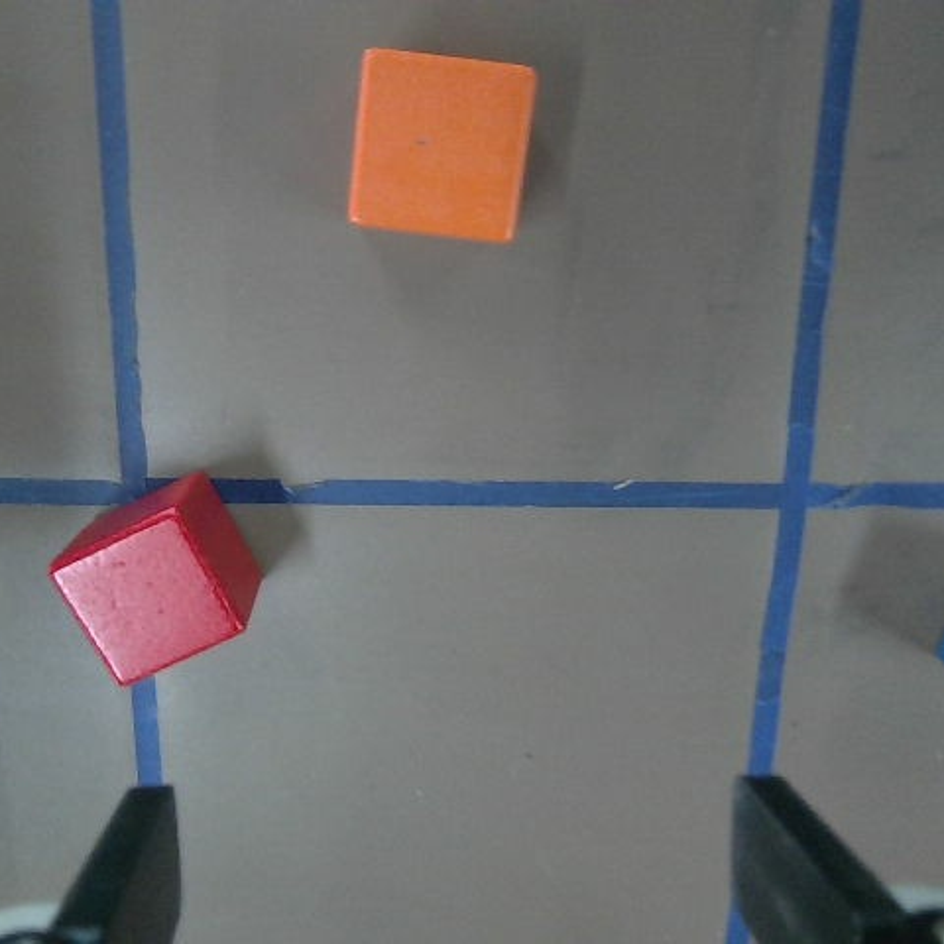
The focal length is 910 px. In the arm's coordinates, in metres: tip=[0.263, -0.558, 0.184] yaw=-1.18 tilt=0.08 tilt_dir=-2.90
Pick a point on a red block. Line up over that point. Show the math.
Red block: pixel (162, 579)
Spot straight below the gripper: (419, 530)
Gap right in the image ≈ -0.086 m
Gap up in the image ≈ -0.002 m
Image right, in the arm's axes = (cos(yaw), sin(yaw)) = (cos(-1.18), sin(-1.18)) = (0.381, -0.925)
Image up, in the arm's axes = (-sin(yaw), cos(yaw)) = (0.925, 0.381)
Move = gap right * image right + gap up * image up = -0.086 * (0.381, -0.925) + (-0.002) * (0.925, 0.381) = (-0.035, 0.079) m
Goal = tip + move = (0.263, -0.558) + (-0.035, 0.079) = (0.228, -0.479) m
Length of the move = sqrt((-0.035)^2 + 0.079^2) = 0.086 m
Lined up before the move (within 0.02 m)? 0.086 >= 0.02, so no
